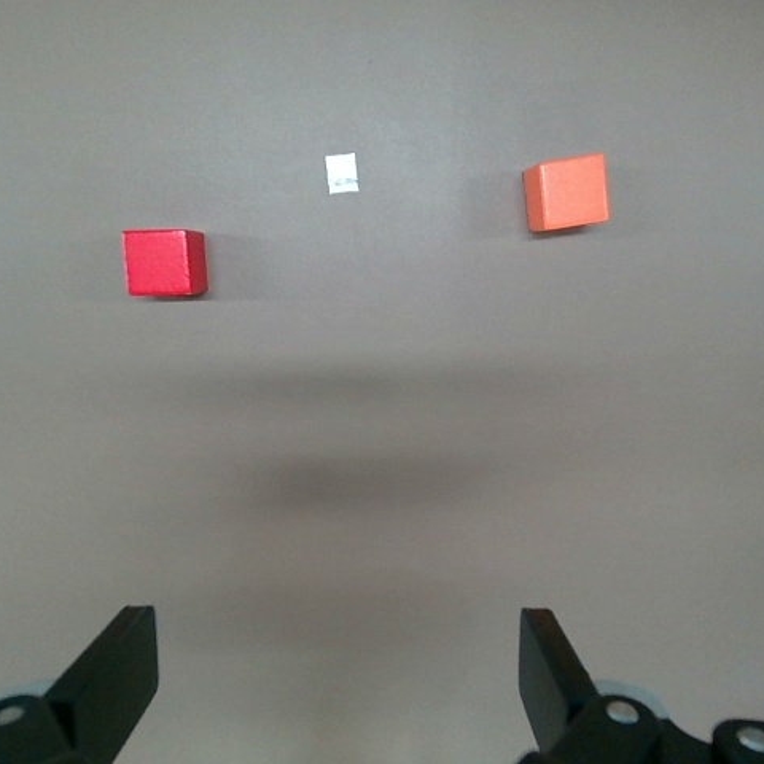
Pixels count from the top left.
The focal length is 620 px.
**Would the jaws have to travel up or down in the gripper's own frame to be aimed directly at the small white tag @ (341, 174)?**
up

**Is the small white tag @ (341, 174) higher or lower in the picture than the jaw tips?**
higher

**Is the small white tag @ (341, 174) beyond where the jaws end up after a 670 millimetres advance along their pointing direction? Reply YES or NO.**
NO

